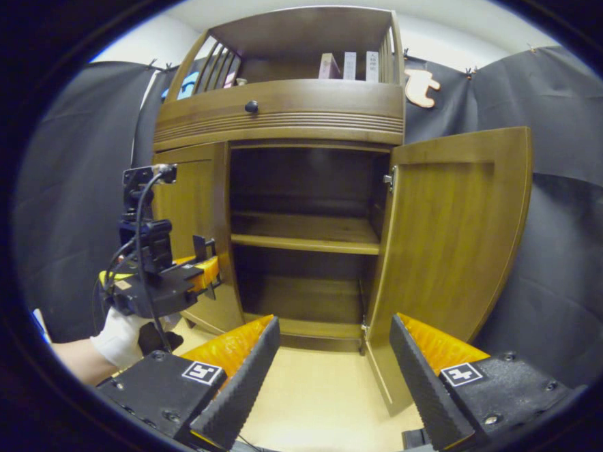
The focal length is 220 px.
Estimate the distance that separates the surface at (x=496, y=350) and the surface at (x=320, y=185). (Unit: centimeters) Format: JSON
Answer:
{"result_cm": 104.2}
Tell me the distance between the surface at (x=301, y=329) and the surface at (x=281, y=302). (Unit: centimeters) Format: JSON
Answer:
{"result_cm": 15.5}
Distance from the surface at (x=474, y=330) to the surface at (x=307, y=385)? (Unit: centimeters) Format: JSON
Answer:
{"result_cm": 46.0}
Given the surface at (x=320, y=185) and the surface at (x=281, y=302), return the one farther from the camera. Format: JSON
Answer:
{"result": "surface at (x=320, y=185)"}
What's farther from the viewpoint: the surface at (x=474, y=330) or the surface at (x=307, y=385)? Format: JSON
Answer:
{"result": "surface at (x=307, y=385)"}
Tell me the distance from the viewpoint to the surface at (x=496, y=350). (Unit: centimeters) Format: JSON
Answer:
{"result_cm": 45.2}
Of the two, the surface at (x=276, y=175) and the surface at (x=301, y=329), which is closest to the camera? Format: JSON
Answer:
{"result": "surface at (x=301, y=329)"}
